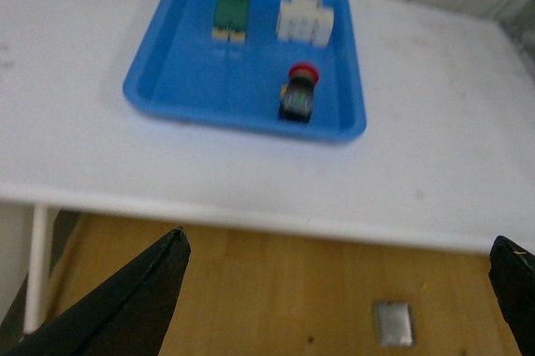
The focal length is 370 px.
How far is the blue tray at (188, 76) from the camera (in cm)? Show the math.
Physical span: about 26.7 cm
Edge pixels: (147, 32), (357, 63)
Span in the image = sqrt((357 - 147)^2 + (63 - 32)^2) = 212 px
Distance from the camera = focal length * physical span / span in the image = 370 * 26.7 / 212 = 46.6 cm
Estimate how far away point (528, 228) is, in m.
0.429
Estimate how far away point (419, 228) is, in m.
0.395
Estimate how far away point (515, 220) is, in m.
0.431
